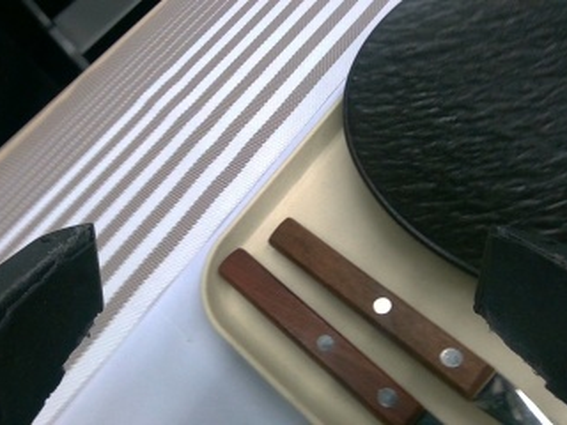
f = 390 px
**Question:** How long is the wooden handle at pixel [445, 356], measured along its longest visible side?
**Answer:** approx. 9.4 centimeters

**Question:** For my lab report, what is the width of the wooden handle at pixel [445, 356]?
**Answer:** approx. 1.4 centimeters

